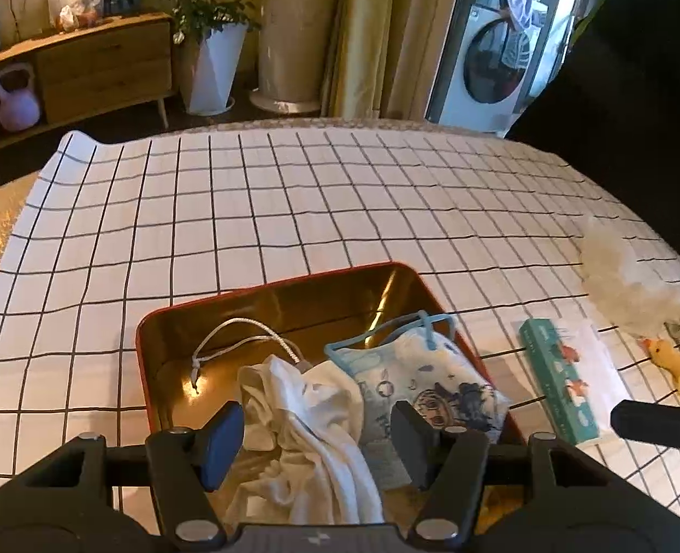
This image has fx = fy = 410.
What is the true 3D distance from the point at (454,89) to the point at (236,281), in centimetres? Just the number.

170.6

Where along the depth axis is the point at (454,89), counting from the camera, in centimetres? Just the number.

166.9

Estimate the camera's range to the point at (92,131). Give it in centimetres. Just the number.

131.3

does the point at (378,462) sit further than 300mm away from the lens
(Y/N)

N

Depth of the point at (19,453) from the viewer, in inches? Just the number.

7.1

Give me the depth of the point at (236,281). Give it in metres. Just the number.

0.320

